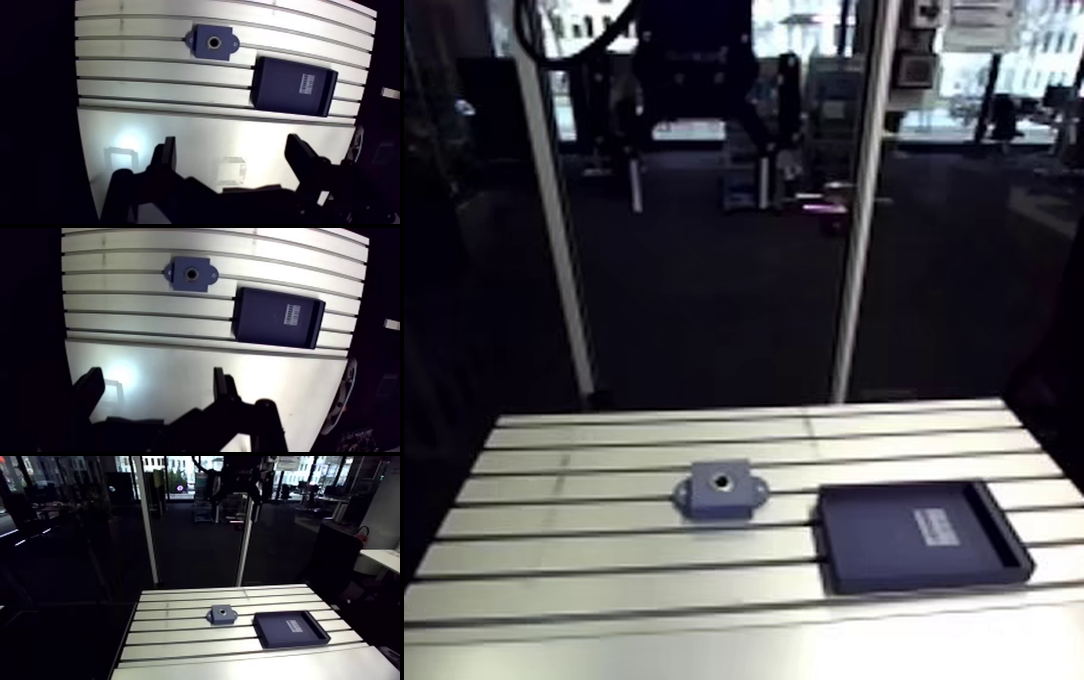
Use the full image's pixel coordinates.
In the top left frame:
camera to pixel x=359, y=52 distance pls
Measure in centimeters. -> Estimated at 48.5 cm.
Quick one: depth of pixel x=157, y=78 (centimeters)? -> 53.1 cm from the camera.
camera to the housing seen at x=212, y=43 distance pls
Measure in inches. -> The camera is 18.8 in from the housing seen at x=212, y=43.
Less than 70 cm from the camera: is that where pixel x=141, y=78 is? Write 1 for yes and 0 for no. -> 1
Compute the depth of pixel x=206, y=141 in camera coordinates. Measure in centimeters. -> Depth: 57.5 cm.
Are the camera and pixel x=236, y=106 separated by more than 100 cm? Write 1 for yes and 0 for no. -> 0
